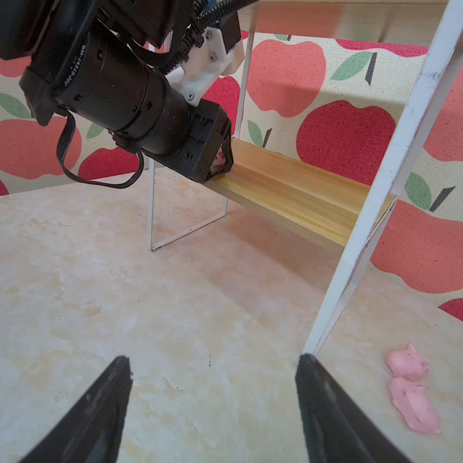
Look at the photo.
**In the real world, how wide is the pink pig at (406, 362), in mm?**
Maybe 41 mm.

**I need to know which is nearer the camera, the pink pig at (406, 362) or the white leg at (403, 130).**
The white leg, by the look of it.

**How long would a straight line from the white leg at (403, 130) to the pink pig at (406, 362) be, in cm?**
26.7 cm or so.

